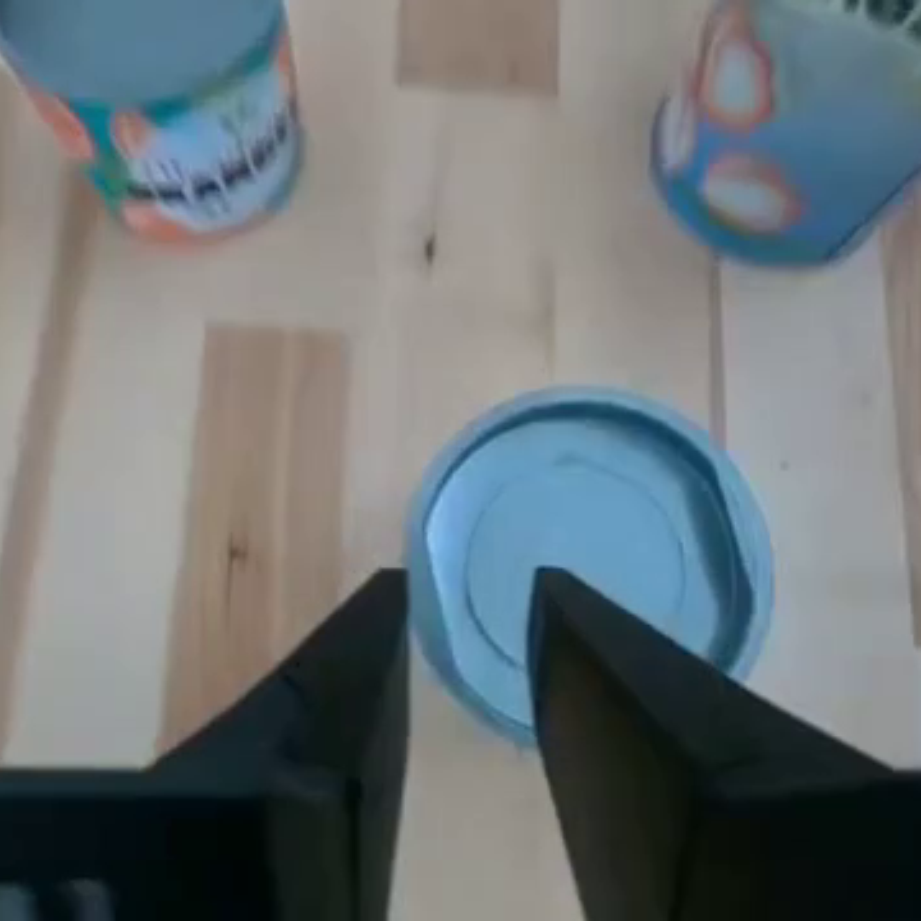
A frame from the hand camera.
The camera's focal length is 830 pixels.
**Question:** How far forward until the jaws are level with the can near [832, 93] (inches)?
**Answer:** Around 3.5 in to go.

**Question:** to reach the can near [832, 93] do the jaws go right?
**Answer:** Yes.

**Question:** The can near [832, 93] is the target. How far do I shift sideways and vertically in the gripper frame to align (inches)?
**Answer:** Move the gripper 3.2 in to the right and 2.7 in up.

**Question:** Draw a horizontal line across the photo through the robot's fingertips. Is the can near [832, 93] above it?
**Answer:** Yes.

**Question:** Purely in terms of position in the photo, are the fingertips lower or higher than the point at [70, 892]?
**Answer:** The fingertips are higher in the photo.

